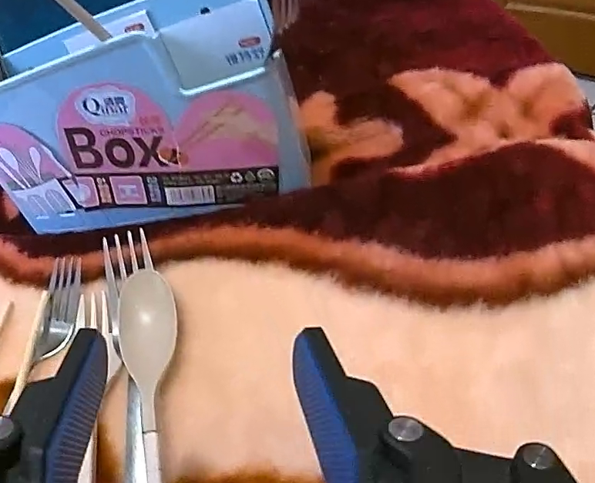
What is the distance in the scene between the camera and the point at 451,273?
7.49 inches

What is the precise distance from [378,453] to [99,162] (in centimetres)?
20.8

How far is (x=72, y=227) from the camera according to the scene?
0.879 feet

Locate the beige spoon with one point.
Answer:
(147, 323)

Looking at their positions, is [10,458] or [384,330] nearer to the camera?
[10,458]

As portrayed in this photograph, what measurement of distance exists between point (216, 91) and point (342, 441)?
166 mm

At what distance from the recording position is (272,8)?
0.688 feet

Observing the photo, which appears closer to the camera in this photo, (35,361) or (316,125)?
(35,361)

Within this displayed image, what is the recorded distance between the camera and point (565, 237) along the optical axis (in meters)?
0.186

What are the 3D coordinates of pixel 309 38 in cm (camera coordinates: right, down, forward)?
(1.6, -17.2, 37.9)

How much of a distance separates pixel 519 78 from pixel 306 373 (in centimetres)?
25.2

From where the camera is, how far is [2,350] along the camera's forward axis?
0.210m

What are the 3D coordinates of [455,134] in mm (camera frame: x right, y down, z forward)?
(97, -62, 269)

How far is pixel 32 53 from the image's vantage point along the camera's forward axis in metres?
0.243

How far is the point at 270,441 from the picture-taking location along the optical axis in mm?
158

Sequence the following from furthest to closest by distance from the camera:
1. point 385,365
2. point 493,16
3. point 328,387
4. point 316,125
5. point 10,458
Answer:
1. point 493,16
2. point 316,125
3. point 385,365
4. point 328,387
5. point 10,458

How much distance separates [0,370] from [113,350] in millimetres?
69

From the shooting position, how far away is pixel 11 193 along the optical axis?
253 mm
